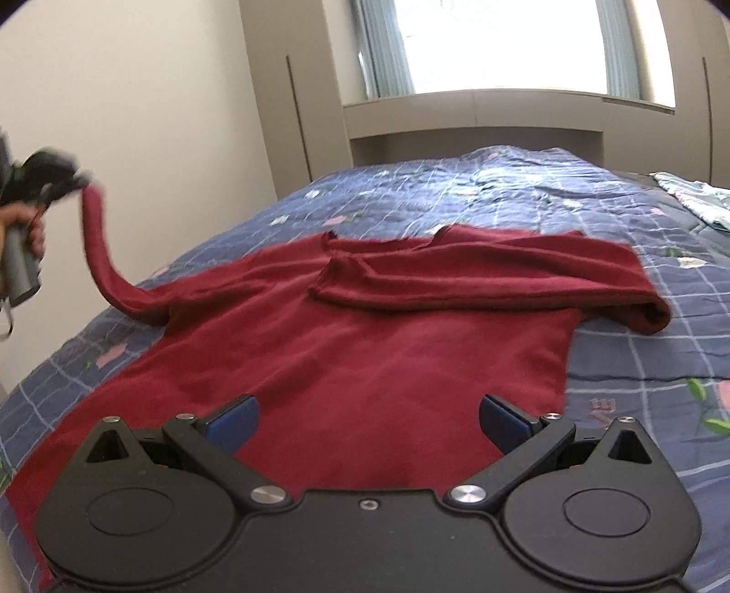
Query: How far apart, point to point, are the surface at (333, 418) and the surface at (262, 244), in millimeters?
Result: Approx. 453 mm
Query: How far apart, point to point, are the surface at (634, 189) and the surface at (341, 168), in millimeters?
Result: Approx. 1604 mm
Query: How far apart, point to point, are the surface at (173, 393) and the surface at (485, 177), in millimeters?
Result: Approx. 842 mm
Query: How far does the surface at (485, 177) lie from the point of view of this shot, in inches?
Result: Approx. 31.7 in
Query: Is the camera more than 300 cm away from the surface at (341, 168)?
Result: No
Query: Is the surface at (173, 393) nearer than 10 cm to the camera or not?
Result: No
